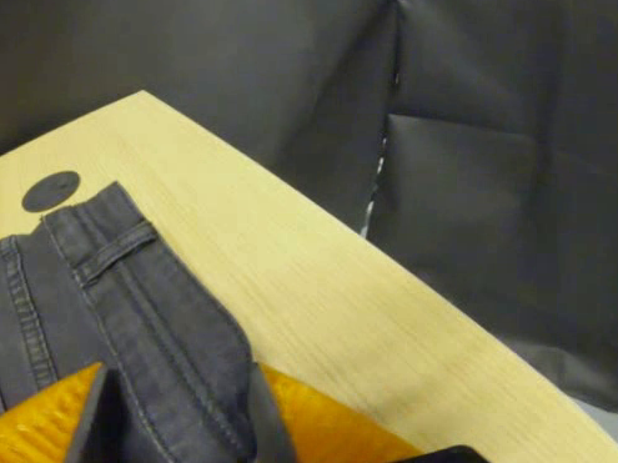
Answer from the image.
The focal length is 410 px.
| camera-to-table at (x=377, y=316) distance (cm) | 18.4 |
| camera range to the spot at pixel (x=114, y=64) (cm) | 38.5 |
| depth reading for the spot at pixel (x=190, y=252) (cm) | 22.2 |
